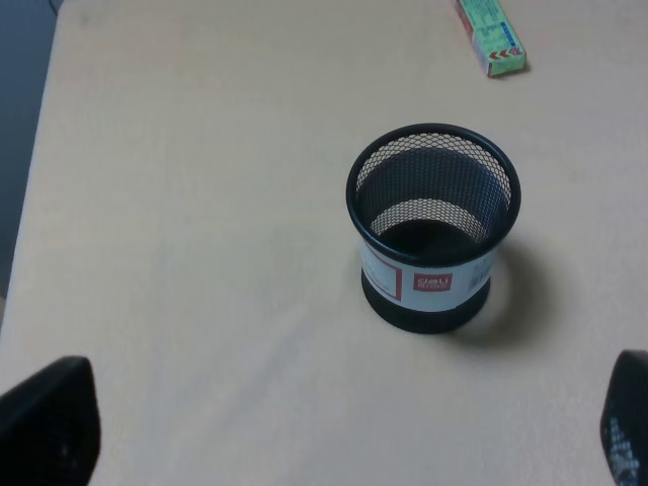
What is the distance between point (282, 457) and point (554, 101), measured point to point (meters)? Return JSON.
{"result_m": 0.322}
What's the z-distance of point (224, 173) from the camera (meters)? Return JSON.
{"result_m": 0.466}
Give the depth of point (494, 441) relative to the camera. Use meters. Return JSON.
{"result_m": 0.343}
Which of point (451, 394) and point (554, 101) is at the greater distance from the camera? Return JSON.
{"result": "point (554, 101)"}
